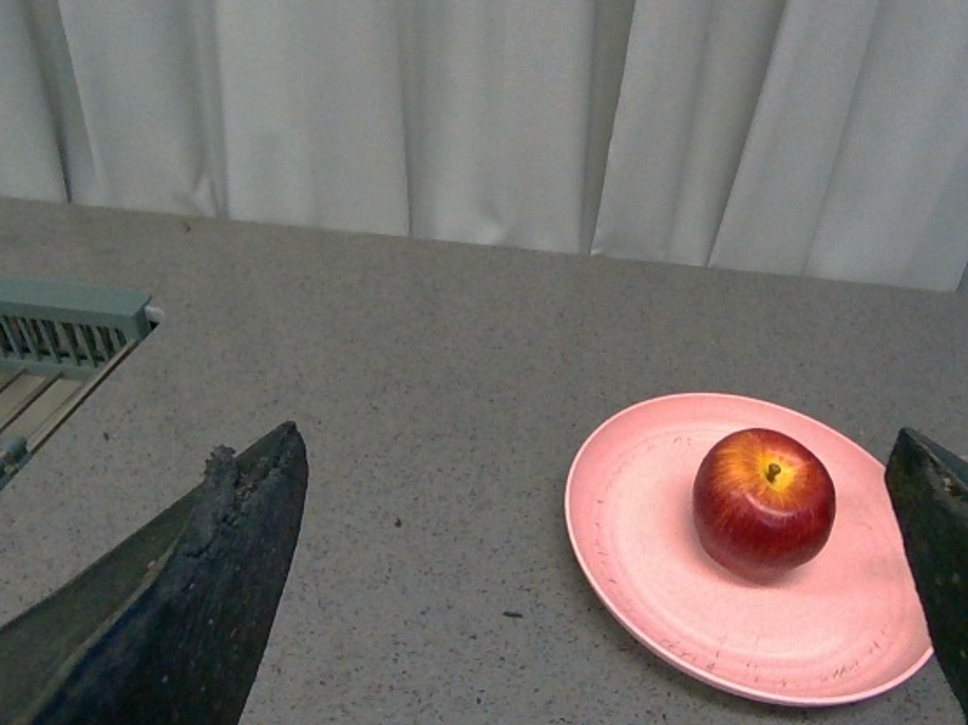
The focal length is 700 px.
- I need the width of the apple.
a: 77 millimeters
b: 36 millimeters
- a
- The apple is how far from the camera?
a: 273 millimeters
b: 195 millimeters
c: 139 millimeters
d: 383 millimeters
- d
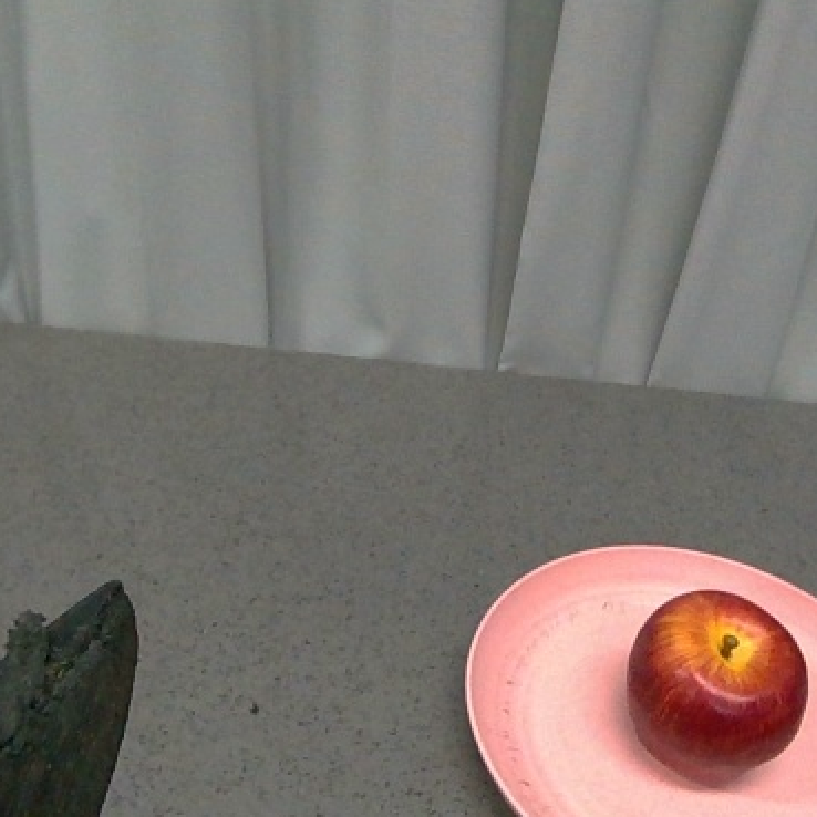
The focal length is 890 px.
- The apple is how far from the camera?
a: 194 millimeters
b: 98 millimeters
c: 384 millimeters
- c
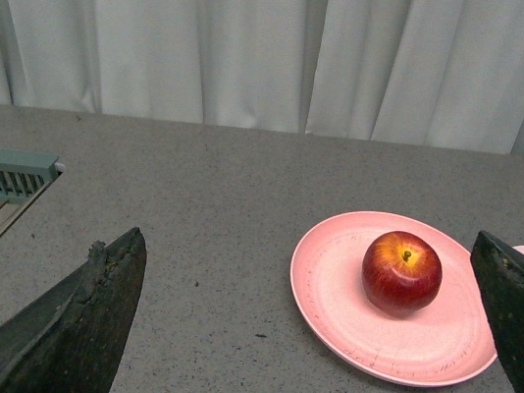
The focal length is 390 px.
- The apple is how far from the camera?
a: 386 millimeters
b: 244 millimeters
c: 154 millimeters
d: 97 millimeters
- a
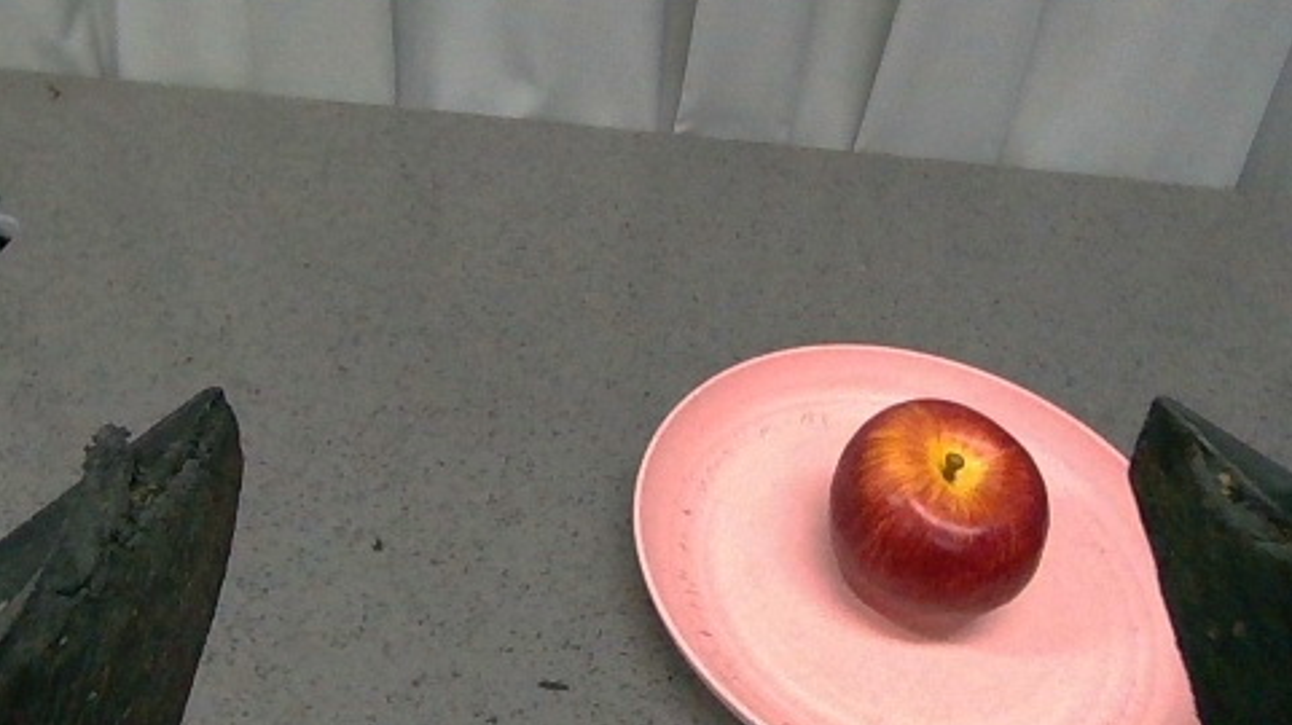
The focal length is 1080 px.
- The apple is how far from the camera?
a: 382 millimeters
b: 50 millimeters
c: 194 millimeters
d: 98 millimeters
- a
